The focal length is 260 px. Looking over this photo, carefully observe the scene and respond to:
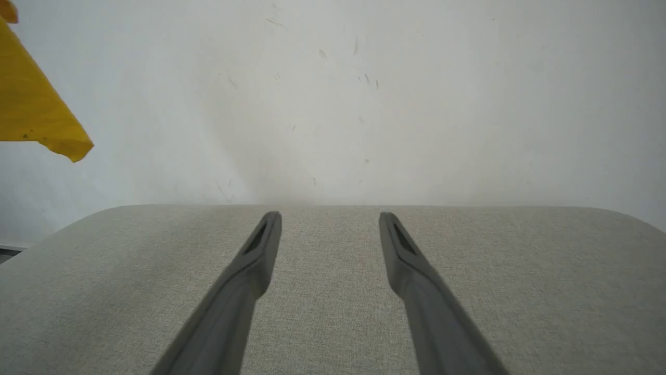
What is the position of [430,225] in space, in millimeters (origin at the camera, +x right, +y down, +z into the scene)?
(145, 56, 370)

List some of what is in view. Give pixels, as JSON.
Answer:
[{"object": "garment", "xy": [36, 114]}]

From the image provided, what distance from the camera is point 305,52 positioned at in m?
0.480

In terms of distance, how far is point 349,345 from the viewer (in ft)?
0.703

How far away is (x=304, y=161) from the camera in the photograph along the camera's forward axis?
58.3 centimetres

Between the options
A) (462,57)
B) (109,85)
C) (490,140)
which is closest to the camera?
(462,57)

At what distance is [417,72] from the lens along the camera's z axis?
45.5cm

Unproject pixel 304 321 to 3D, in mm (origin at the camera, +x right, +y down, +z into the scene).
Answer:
(-24, 126, 237)

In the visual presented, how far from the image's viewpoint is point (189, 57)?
53.2 cm

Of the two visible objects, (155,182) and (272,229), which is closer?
(272,229)

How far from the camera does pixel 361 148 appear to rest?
0.541m

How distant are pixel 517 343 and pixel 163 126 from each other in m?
0.756

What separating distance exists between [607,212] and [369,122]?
0.430 m

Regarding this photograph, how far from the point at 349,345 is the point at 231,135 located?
0.518m

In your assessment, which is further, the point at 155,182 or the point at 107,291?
the point at 155,182

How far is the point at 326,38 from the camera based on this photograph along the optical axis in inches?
18.15

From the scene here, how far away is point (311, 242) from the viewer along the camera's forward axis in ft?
1.152

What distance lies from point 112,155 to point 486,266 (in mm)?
913
